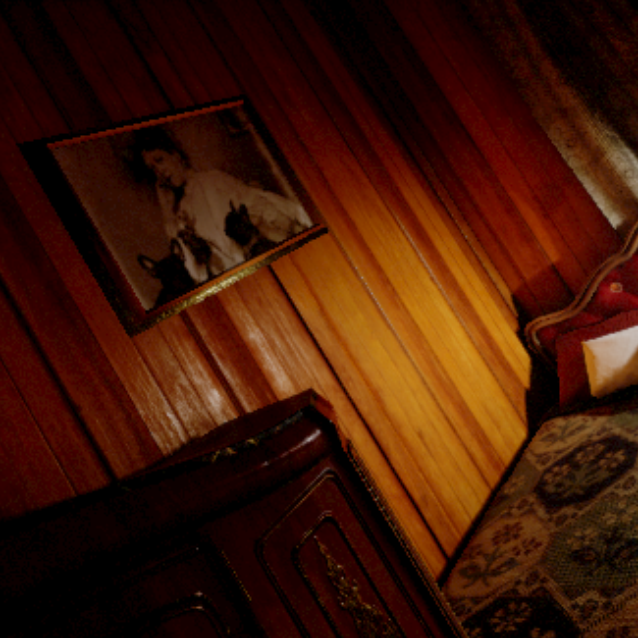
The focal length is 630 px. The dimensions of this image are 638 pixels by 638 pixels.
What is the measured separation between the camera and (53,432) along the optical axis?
146cm

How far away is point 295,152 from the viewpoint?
2558 millimetres

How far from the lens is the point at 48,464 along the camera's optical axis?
1.42 meters

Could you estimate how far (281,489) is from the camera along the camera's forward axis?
123 cm

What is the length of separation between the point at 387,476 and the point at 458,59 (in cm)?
196

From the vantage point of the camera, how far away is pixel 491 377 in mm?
2928

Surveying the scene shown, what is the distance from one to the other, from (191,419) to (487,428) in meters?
1.44

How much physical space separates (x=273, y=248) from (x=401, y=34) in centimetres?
156

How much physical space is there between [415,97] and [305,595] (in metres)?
2.62

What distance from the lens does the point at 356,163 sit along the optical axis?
2.84m

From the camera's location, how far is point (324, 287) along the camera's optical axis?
2370 mm

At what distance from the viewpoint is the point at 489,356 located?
2985mm

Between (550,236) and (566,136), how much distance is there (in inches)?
19.6

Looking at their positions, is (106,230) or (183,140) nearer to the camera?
(106,230)

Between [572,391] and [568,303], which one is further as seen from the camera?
[568,303]

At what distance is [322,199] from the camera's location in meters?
2.57

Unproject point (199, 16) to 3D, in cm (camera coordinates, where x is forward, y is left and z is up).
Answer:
(245, 50, 124)

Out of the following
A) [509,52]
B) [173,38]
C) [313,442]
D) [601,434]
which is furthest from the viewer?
[509,52]

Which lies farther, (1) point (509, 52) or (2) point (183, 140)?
(1) point (509, 52)

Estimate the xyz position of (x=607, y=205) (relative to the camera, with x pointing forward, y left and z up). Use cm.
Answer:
(288, -117, 49)

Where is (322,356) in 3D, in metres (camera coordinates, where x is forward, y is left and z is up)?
(2.23, 0.01, -0.12)

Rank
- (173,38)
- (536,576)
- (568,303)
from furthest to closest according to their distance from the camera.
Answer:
(568,303) → (173,38) → (536,576)

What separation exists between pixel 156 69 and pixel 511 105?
5.46 ft
